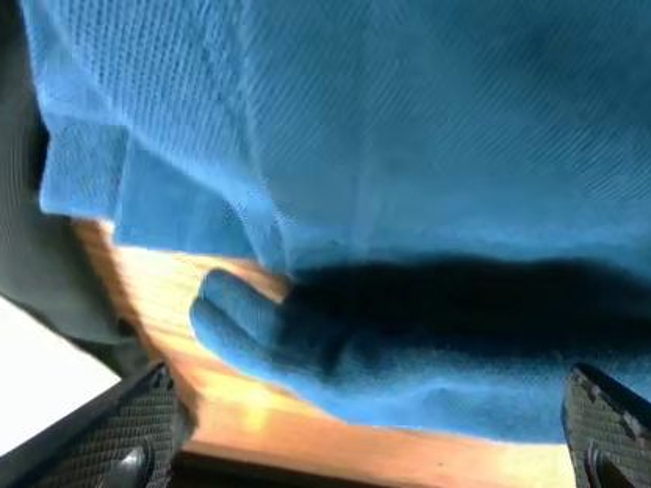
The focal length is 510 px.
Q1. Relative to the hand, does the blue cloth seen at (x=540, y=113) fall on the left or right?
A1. right

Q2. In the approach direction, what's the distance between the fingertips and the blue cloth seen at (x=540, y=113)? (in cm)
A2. 3.1

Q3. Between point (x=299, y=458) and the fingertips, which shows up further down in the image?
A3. point (x=299, y=458)

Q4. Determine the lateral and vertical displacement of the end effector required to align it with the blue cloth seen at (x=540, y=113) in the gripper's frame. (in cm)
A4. 3.5 right / 4.4 up

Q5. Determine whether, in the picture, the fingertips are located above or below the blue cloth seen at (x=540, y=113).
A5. below

